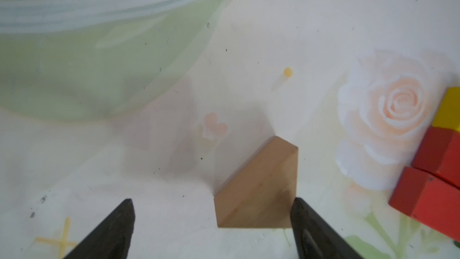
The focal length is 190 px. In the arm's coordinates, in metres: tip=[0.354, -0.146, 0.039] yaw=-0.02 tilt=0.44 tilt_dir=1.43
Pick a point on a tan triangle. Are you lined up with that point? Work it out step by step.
Tan triangle: pixel (257, 191)
Where the gripper would land: (212, 183)
Error right in the picture ≈ 0.023 m
Error up in the picture ≈ 0.006 m (as if seen from straight overhead; perspective puts the point's pixel below the landing spot)
Picture right, in the arm's axes = (cos(yaw), sin(yaw)) = (cos(-0.02), sin(-0.02)) = (1.000, -0.020)
Picture up, in the arm's axes = (-sin(yaw), cos(yaw)) = (0.020, 1.000)
Move = error right × picture right + error up × picture up = 0.023 × (1.000, -0.020) + 0.006 × (0.020, 1.000) = (0.023, 0.006) m
Goal = tip + move = (0.354, -0.146) + (0.023, 0.006) = (0.377, -0.140) m
Length of the move = √(0.023² + 0.006²) = 0.024 m
Lined up (within 0.02 m)? 0.024 ≥ 0.02, so no
